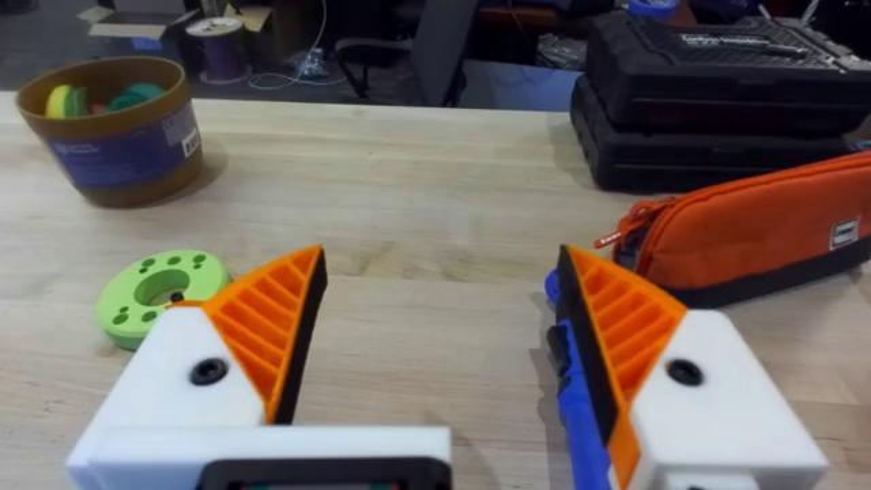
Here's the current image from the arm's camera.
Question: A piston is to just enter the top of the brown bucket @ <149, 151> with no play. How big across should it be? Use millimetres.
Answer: 132 mm

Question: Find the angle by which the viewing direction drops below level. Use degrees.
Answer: 41 deg

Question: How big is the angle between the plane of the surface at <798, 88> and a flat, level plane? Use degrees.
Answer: 83 deg

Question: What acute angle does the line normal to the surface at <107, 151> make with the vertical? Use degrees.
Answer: 86 deg

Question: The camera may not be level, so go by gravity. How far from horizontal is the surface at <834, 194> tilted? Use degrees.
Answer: 79 deg

